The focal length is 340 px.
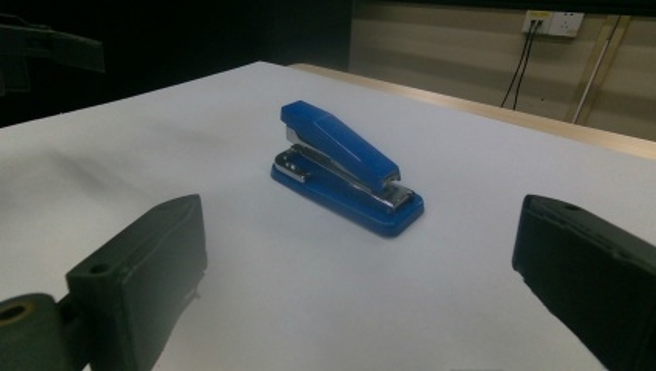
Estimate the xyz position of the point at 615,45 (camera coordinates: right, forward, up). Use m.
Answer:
(0.958, 1.113, 0.465)

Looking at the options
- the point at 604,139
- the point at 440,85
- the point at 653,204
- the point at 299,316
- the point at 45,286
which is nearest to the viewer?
the point at 299,316

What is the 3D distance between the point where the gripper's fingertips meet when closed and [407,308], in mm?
102

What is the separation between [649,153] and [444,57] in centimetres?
118.0

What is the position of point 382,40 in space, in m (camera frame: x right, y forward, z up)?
(0.254, 1.540, 0.662)

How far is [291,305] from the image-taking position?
0.622 feet

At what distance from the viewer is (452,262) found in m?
0.214

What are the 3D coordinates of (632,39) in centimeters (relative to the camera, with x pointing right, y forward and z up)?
(98.7, 108.6, 47.3)

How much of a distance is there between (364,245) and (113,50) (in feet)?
2.554

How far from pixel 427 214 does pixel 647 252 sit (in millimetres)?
193

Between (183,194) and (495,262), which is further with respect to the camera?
(183,194)

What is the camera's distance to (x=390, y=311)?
0.607 ft

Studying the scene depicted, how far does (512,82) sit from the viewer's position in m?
1.313

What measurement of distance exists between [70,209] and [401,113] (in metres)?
0.349

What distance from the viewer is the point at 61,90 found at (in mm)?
682

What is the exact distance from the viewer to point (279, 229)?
244mm

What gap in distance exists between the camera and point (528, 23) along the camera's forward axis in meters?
1.191

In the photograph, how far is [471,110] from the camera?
1.553 ft

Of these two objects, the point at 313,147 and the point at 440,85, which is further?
the point at 440,85

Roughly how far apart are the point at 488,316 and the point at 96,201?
0.300 meters

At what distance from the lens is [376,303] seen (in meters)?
0.189

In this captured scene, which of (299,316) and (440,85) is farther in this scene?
(440,85)

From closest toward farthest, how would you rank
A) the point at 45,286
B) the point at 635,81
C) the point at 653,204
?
1. the point at 45,286
2. the point at 653,204
3. the point at 635,81

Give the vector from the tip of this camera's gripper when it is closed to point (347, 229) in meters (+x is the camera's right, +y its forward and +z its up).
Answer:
(0.005, 0.130, -0.025)

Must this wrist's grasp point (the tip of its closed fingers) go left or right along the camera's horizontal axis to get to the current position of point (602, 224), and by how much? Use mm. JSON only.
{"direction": "right", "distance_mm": 50}

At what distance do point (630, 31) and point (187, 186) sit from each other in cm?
144.1

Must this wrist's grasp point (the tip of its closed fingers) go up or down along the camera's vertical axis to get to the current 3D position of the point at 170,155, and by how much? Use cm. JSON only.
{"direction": "up", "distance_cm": 3.7}
